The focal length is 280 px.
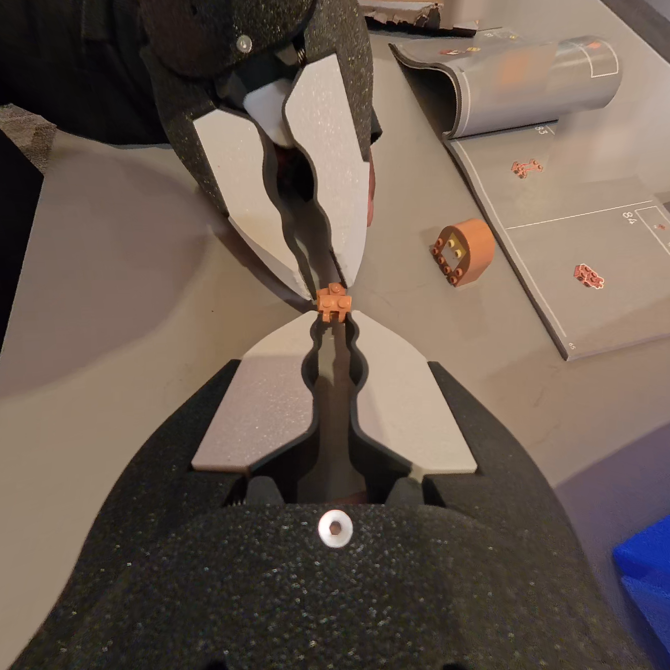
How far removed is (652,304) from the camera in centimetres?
17.3

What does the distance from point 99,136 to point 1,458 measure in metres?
0.24

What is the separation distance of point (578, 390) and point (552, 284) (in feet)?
0.22

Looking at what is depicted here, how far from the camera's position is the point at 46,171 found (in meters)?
0.22

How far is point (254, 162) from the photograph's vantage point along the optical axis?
12.6 centimetres

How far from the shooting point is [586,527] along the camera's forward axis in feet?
0.44

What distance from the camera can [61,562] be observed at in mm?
128

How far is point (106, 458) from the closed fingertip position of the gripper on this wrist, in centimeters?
13.7

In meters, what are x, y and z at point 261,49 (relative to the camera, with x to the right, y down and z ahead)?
(-0.029, -0.113, 0.112)

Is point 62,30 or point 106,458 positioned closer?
point 106,458

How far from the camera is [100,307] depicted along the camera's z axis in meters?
0.18

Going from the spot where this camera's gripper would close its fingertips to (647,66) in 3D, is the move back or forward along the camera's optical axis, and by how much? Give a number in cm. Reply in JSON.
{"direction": "forward", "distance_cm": 12.4}

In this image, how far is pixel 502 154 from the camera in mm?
218

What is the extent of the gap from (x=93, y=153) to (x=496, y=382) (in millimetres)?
341

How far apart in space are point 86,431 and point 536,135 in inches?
14.53

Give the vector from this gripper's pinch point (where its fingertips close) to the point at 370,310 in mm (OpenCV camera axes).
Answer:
(22, -6, 31)

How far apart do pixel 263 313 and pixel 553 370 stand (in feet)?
0.57

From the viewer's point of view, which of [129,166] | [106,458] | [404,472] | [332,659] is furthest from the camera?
[129,166]

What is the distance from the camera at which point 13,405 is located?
0.15m

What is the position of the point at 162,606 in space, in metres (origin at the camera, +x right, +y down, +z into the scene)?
(-0.025, 0.039, 0.041)

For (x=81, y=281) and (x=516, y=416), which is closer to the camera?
(x=516, y=416)

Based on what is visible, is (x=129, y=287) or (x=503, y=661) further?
(x=129, y=287)

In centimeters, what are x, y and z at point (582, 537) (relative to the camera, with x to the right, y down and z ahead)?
(11.6, 9.5, 13.2)

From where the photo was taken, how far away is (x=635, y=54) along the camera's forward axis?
275 mm

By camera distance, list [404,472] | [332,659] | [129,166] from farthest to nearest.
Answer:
1. [129,166]
2. [404,472]
3. [332,659]

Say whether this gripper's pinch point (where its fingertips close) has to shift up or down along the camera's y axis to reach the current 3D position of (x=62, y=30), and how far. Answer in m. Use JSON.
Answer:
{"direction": "up", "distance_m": 0.191}

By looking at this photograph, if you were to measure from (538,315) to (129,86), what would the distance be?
1.052ft
